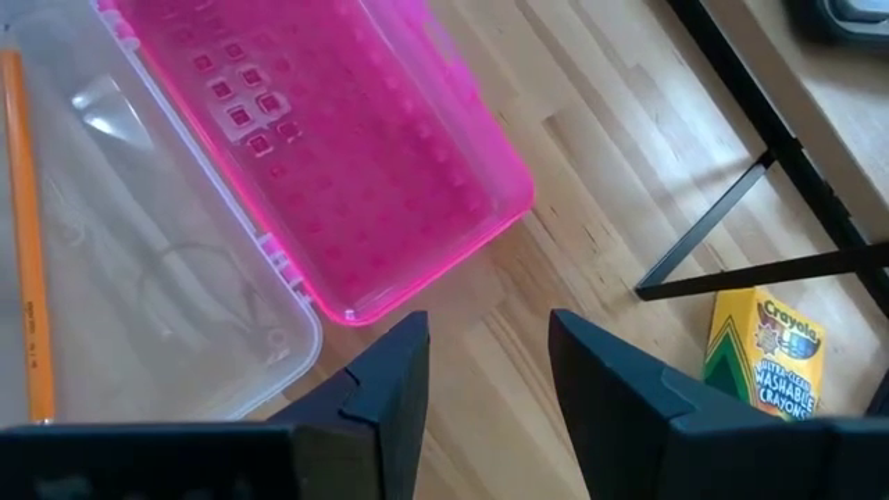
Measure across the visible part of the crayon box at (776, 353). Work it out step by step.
True size: about 8.2 cm
Edges: (708, 342), (823, 361)
Apparent size = sqrt((823 - 708)^2 + (361 - 342)^2) = 117 px
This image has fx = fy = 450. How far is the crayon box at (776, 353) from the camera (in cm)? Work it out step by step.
Distance from the camera = focal length * true size / apparent size = 450 * 8.2 / 117 = 31.5 cm
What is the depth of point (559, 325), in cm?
9.7
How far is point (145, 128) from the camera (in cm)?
22.1
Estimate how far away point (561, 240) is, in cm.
29.5
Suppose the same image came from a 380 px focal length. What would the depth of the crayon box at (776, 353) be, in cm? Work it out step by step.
Distance from the camera = focal length * true size / apparent size = 380 * 8.2 / 117 = 26.6 cm
